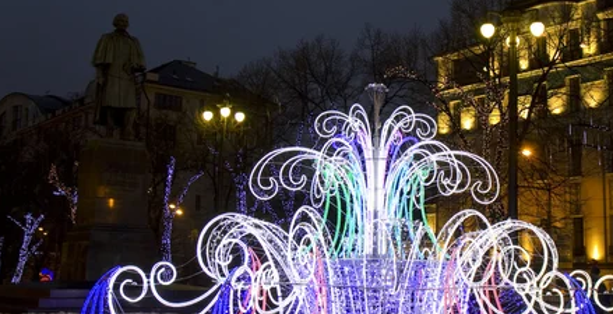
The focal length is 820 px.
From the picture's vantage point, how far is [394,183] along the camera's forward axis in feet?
44.2

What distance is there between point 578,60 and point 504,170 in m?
11.4

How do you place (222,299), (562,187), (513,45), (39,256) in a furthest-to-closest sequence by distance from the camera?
(39,256), (562,187), (513,45), (222,299)

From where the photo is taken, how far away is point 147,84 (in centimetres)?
5877

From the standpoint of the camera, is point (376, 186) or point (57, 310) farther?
point (57, 310)

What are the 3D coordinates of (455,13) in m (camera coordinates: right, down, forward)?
(5.74, -5.52, 31.55)

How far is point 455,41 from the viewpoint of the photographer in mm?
31433

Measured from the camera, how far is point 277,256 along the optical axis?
42.6 feet

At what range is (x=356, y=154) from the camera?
13465 mm

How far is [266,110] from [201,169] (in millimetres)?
5619

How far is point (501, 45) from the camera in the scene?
30925 mm

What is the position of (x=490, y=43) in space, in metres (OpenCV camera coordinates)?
(6.85, -4.21, 30.46)

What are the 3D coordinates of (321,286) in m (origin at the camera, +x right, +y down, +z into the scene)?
(0.23, 1.94, 12.26)

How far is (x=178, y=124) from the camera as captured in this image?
152ft

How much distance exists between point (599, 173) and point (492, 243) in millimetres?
29919

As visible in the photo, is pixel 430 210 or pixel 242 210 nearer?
pixel 242 210

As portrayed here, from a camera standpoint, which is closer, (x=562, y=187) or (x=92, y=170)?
(x=92, y=170)

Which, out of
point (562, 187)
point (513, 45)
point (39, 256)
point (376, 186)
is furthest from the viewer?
point (39, 256)

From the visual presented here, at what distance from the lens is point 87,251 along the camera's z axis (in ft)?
67.2

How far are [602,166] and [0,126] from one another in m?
47.9

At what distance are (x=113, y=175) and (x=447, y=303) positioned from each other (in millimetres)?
11313

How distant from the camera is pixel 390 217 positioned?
13314mm

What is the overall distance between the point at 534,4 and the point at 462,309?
117 ft
